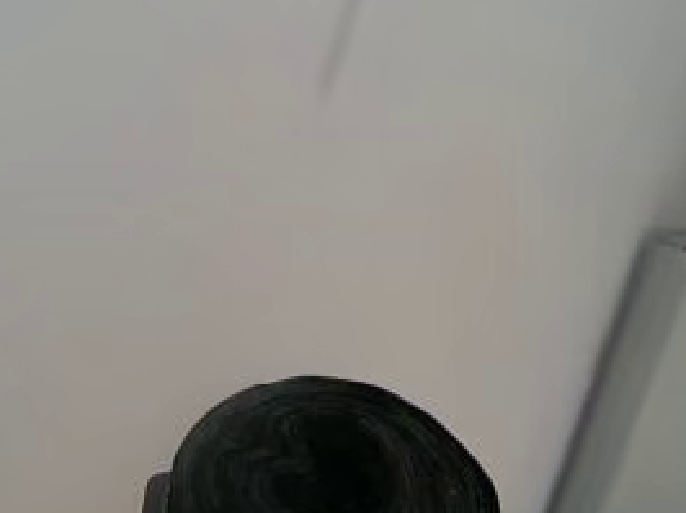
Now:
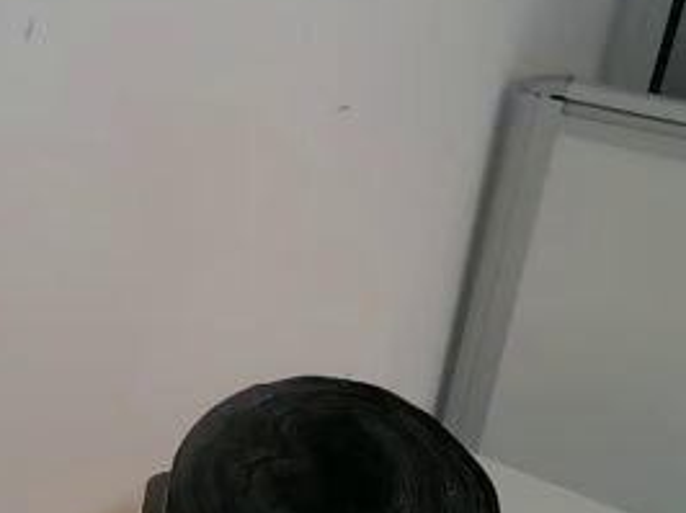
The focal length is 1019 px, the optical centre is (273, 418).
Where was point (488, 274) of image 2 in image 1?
[608, 405]
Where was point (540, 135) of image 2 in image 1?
[670, 284]
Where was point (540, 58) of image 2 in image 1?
[676, 214]
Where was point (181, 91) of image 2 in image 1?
[395, 220]
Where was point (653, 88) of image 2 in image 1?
out of view
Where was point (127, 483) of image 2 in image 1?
out of view
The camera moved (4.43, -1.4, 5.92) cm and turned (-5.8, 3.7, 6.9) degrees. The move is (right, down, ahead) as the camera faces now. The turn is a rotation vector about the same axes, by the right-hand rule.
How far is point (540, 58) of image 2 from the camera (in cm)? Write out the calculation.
Same point in image 1: (676, 214)
Lens distortion: small
Corrected for the turn = (676, 214) rotated by (5.8, -3.7, -6.9) degrees = (578, 66)
Shift in x = 578 - 540 = 38 px
Pixels from centre = 578 - 273 = 305 px
Depth = (focal length × move right - pixels from centre × move ahead) / shift = (1019 × 4.43 - 305 × 5.92) / 38 = (4514.17 - 1805.6) / 38 = 2708.57 / 38 = 71.3 cm
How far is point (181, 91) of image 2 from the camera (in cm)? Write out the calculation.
Same point in image 1: (395, 220)
Lens distortion: small
Corrected for the turn = (395, 220) rotated by (5.8, -3.7, -6.9) degrees = (300, 102)
Shift in x = 300 - 181 = 119 px
Pixels from centre = 300 - 273 = 27 px
Depth = (focal length × move right - pixels from centre × move ahead) / shift = (1019 × 4.43 - 27 × 5.92) / 119 = (4514.17 - 159.84) / 119 = 4354.33 / 119 = 36.6 cm
